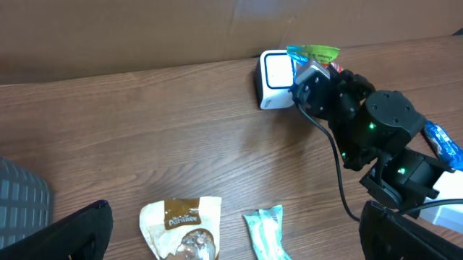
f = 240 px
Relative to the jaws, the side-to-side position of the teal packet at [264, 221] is 64 mm to the right.
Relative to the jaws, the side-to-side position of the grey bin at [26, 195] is 320 mm to the left.
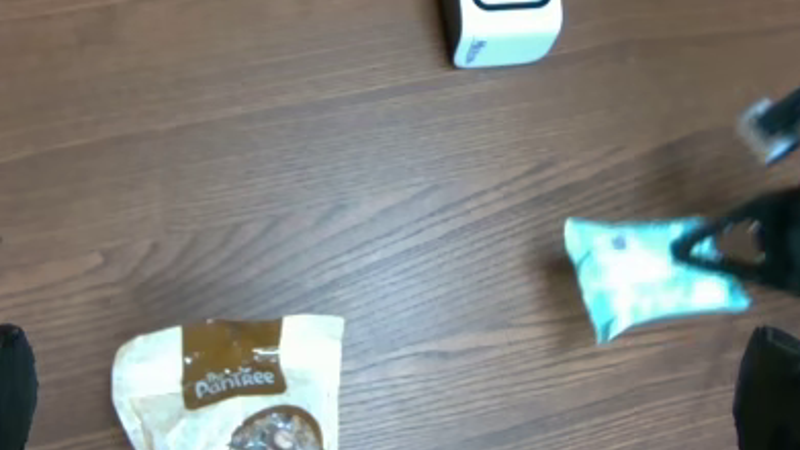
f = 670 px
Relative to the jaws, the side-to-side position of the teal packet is 195 mm to the right.
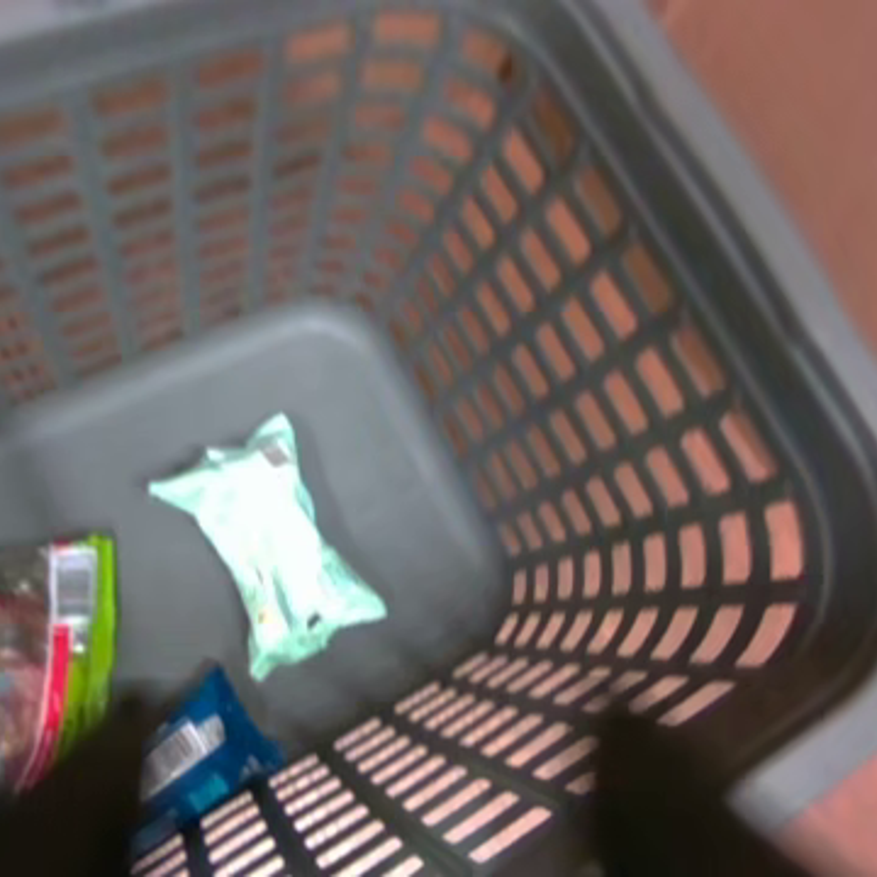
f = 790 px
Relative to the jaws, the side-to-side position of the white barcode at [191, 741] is 80 mm to the left.
